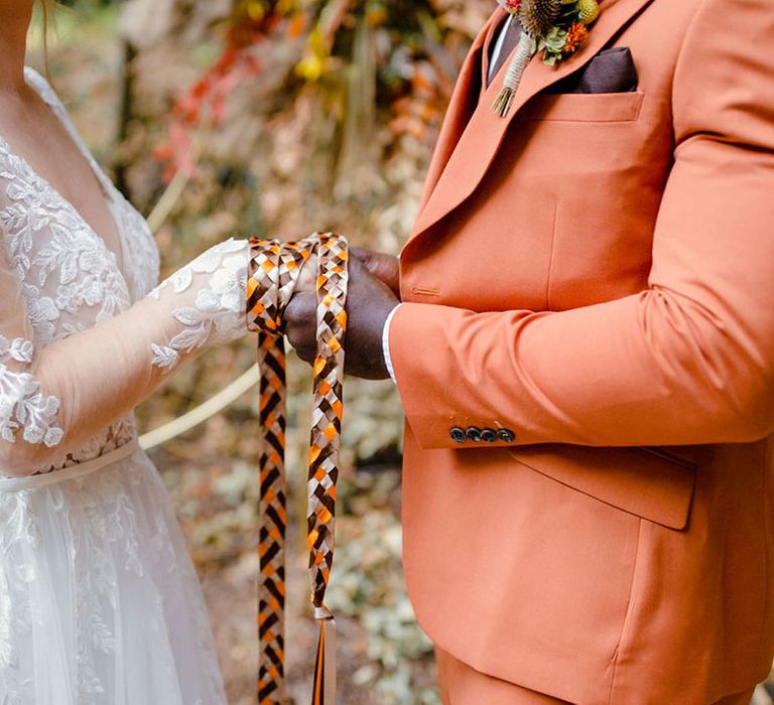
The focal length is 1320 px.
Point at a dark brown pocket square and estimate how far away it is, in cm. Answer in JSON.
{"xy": [602, 75], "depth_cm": 108.9}
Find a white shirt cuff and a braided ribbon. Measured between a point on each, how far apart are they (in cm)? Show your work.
White shirt cuff: pixel (388, 342), depth ≈ 118.1 cm
Braided ribbon: pixel (324, 446), depth ≈ 120.8 cm
Gap in the image plane ≈ 11.1 cm
Depth gap = 120.8 - 118.1 = 2.7 cm
Distance = √(gap in the image plane² + depth gap²) = √(11.1² + 2.7²) = 11.4 cm
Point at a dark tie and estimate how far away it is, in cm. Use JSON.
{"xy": [507, 45], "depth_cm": 120.5}
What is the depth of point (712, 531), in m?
1.154
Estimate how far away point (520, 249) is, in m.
1.141
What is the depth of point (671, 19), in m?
1.063
